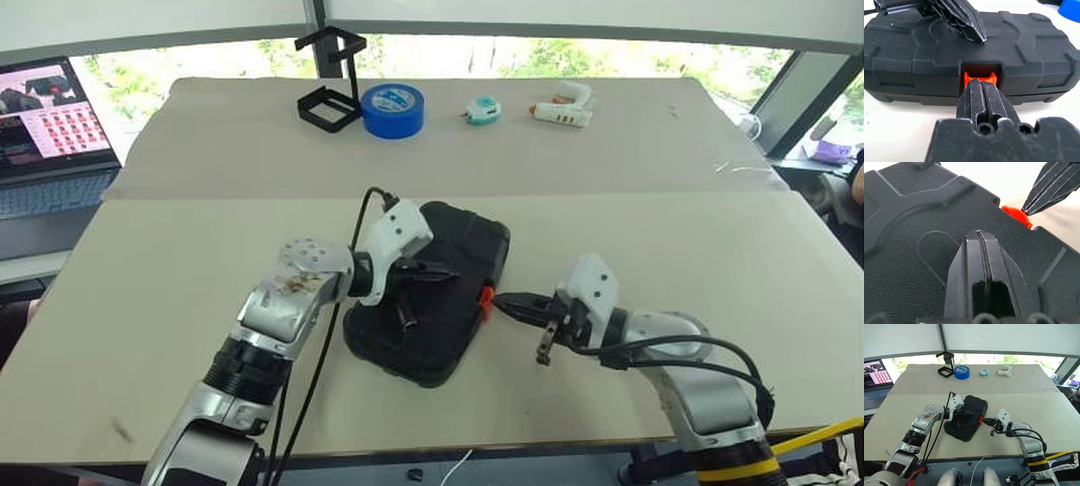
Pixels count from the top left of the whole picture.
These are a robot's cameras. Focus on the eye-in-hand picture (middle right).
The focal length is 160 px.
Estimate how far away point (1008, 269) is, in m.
0.064
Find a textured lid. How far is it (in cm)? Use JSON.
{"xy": [896, 235], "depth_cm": 10.5}
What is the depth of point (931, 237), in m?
0.106
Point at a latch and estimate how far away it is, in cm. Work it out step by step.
Pixel: (1014, 213)
Opposite edges: (1004, 205), (1032, 224)
Span in the image = √((1032 - 1004)² + (224 - 205)²) = 34 px
Actual span ≈ 2.7 cm
Distance = focal length · actual span / span in the image = 160 · 2.7 / 34 = 12.7 cm
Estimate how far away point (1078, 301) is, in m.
0.092
